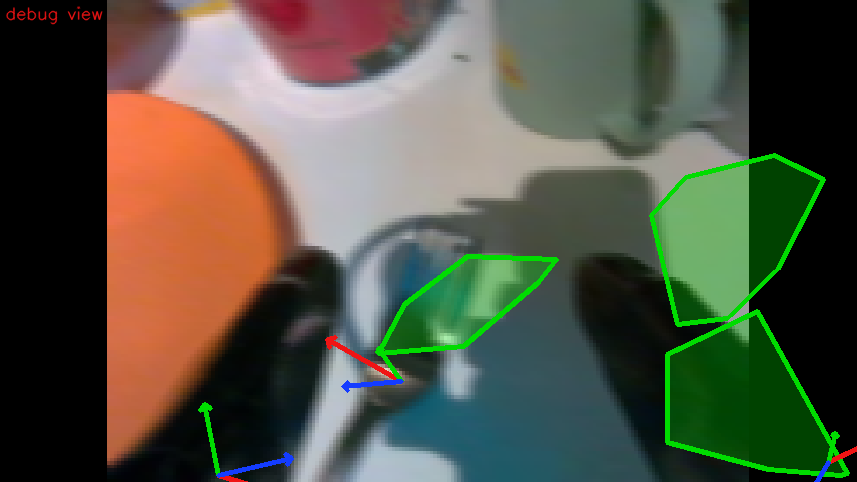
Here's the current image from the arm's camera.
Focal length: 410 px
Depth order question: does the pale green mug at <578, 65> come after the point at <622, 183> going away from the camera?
no
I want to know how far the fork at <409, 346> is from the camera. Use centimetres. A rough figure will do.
14
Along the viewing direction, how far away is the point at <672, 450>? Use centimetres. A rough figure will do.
7
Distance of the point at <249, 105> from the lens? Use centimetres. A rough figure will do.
24
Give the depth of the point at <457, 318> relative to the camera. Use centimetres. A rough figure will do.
15
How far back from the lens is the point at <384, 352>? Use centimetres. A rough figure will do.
14
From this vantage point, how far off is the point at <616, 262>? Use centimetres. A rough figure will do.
9
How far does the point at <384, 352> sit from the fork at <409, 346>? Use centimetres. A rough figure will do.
1
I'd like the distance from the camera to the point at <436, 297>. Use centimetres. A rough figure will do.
15
